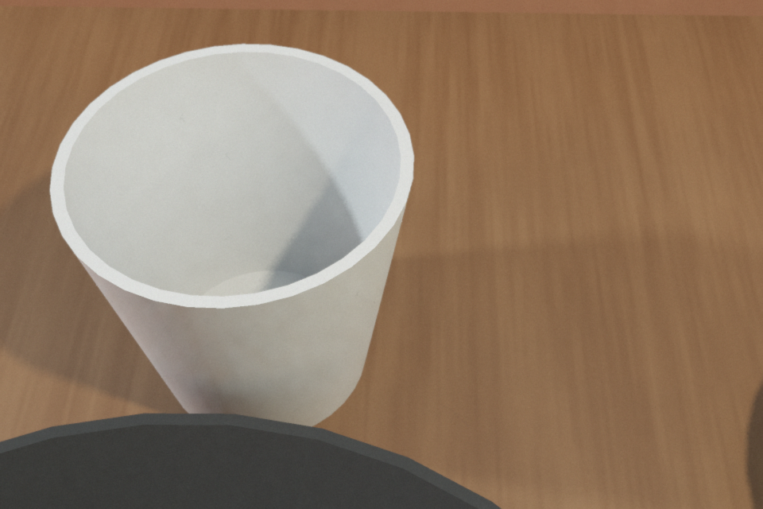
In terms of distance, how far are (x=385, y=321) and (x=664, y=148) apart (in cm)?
12.1

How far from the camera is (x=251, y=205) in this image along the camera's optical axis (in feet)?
0.969

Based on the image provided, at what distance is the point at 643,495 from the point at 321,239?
114 millimetres

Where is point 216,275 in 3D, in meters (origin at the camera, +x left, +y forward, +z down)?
(0.050, 0.307, 0.006)

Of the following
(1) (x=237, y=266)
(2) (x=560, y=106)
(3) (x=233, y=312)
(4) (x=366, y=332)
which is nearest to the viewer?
(3) (x=233, y=312)

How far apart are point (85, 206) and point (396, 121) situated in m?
0.078

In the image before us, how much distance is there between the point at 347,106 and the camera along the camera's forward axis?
26.1cm

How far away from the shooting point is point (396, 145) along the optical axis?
24.3 centimetres

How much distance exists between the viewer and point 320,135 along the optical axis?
0.896ft

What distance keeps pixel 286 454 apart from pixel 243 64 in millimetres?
101

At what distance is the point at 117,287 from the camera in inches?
8.50

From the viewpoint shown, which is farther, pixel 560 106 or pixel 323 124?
pixel 560 106

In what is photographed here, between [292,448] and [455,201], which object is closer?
[292,448]

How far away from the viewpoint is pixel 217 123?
27.5cm

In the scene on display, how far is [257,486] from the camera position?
0.238 m

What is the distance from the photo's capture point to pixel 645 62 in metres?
0.378

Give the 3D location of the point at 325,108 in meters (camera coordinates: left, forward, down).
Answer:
(0.015, 0.266, -0.038)
